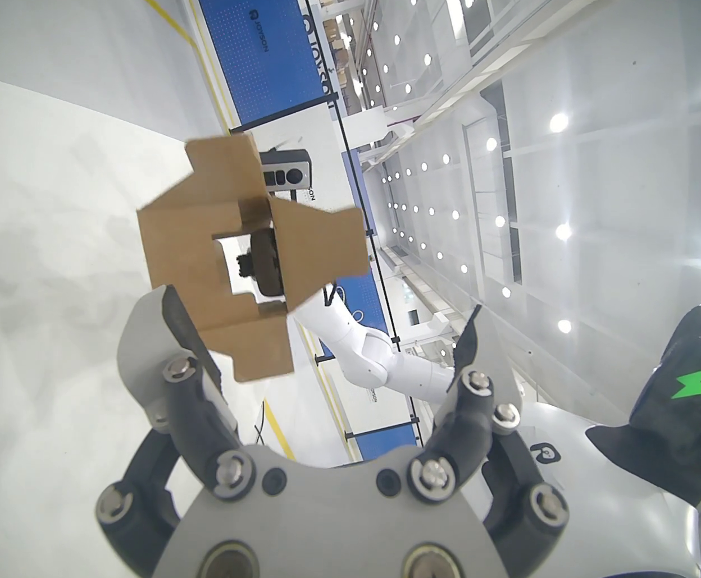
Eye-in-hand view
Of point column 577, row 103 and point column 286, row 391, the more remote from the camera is point column 577, row 103.
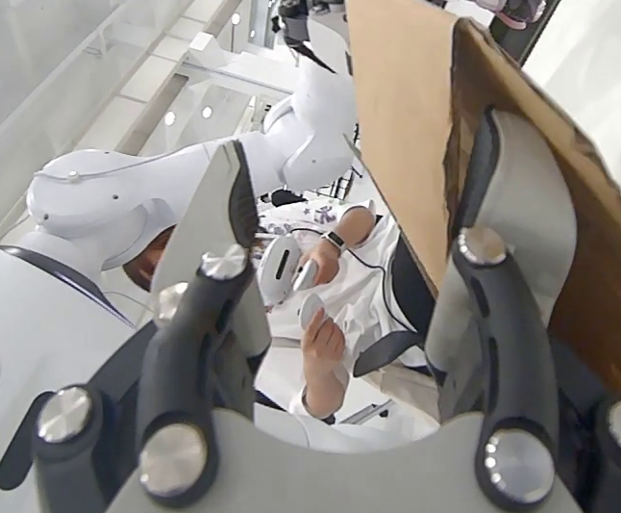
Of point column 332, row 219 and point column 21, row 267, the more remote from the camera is point column 332, row 219.
